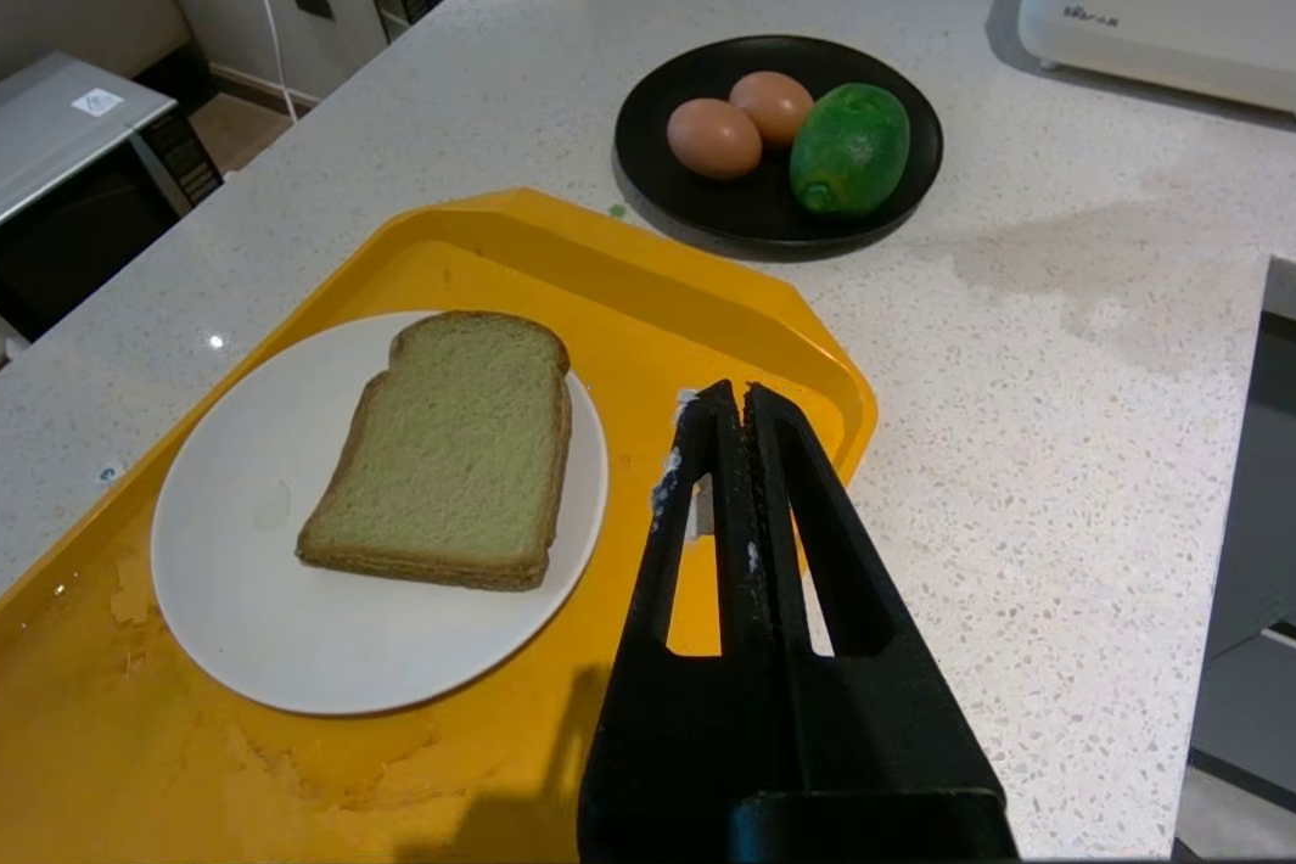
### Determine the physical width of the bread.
103 mm

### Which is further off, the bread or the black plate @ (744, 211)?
the black plate

